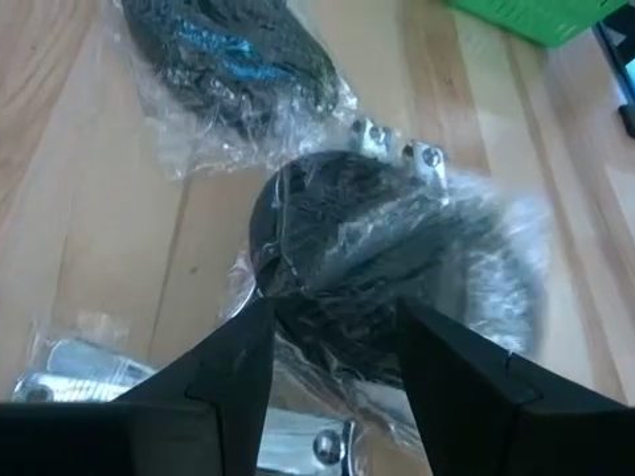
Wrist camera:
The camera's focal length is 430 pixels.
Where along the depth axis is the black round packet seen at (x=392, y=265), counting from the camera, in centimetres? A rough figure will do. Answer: 12 centimeters.
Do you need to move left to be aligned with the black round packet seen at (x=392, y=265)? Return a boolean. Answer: False
